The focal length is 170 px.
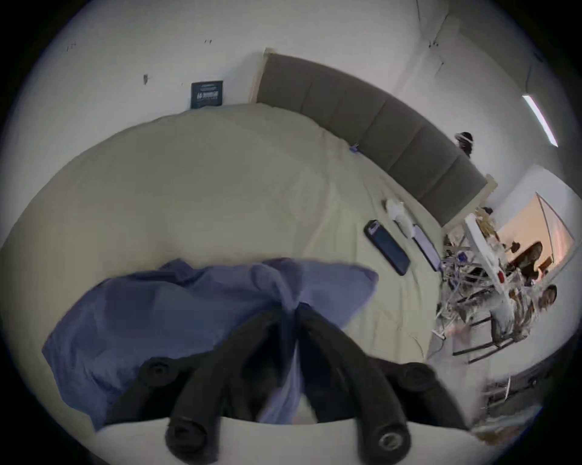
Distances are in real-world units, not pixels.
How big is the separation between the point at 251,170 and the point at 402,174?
1.751 ft

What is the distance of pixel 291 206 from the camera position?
332mm

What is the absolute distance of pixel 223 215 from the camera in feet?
0.899

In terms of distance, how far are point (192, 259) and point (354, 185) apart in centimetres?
42.3

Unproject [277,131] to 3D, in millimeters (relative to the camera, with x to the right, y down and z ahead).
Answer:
(-46, -348, 521)

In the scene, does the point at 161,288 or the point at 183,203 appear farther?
the point at 183,203

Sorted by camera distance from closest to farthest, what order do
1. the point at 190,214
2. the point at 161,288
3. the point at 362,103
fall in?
the point at 161,288 < the point at 190,214 < the point at 362,103

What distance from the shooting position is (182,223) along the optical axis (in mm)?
242

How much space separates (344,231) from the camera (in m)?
0.339

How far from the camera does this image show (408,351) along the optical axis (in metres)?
0.225

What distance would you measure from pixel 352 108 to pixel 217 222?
63.1cm

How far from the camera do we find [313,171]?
427 millimetres

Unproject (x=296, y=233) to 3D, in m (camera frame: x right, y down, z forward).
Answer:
(0.008, 0.001, 0.298)

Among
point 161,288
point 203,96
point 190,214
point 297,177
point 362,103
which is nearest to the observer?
point 161,288

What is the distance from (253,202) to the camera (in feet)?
1.019

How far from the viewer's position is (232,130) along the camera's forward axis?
464 mm

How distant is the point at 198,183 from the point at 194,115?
0.478 metres

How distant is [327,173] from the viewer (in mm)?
436

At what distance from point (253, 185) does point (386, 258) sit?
1.069ft

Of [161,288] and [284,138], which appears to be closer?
[161,288]

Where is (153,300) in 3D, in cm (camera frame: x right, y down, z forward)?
(-16.1, 7.9, 14.9)

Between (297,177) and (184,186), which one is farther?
(297,177)

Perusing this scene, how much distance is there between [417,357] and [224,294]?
37.6 cm
